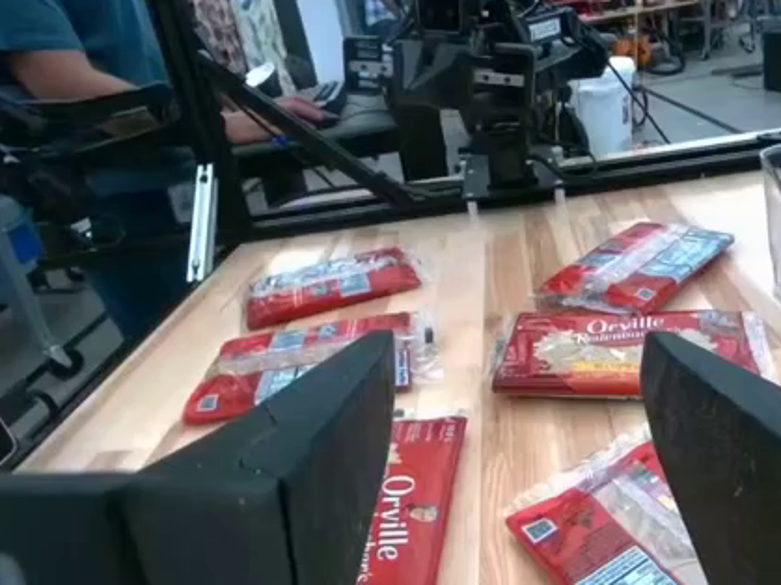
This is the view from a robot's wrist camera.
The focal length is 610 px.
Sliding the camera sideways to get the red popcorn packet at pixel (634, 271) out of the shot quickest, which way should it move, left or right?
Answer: left
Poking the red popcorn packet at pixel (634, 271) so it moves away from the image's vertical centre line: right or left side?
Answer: left
